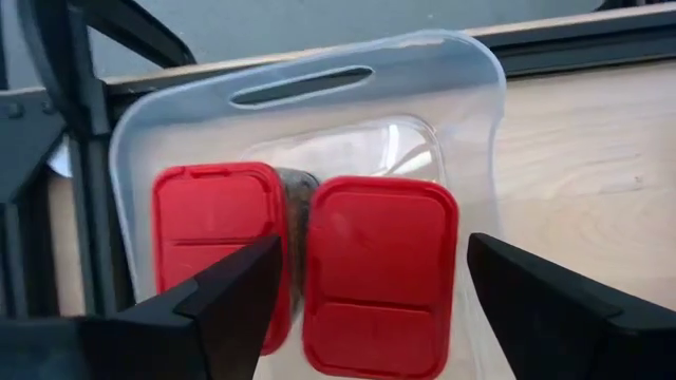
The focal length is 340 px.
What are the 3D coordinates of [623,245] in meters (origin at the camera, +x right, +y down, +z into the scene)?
(0.150, 0.028, 0.180)

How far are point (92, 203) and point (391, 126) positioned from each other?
6.80 inches

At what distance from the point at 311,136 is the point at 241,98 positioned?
0.148ft

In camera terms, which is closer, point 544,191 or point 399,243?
point 399,243

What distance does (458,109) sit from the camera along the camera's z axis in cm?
18.7

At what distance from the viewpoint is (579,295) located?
0.066 metres

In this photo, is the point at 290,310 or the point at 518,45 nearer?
the point at 290,310

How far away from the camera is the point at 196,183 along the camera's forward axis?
111mm

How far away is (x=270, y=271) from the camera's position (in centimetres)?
9.4

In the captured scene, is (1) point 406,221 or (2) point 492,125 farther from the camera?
(2) point 492,125

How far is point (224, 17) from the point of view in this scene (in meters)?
0.207

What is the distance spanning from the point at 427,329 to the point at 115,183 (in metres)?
0.185

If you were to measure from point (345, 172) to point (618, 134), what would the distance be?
0.146 meters

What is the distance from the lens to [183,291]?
6.8 centimetres

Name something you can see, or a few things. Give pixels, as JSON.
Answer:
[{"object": "clear bin", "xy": [464, 126]}]

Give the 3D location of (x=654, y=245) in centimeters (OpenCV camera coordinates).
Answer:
(16.5, 2.7, 17.8)

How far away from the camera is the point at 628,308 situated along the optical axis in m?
0.060

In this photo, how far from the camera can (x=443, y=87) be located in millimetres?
187
